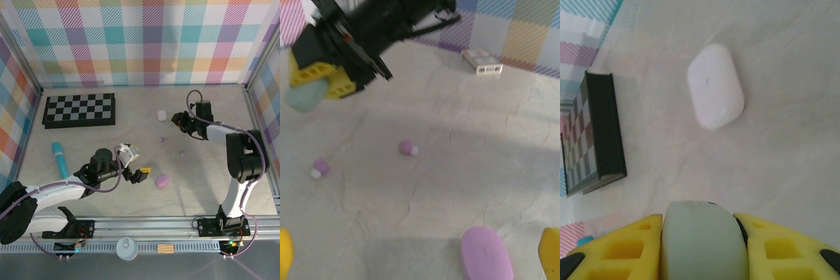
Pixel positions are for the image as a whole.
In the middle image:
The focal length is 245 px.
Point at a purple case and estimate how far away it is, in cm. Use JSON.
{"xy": [486, 260], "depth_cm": 21.6}
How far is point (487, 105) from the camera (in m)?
0.434
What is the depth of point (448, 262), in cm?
23.1
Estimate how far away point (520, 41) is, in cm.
59.2
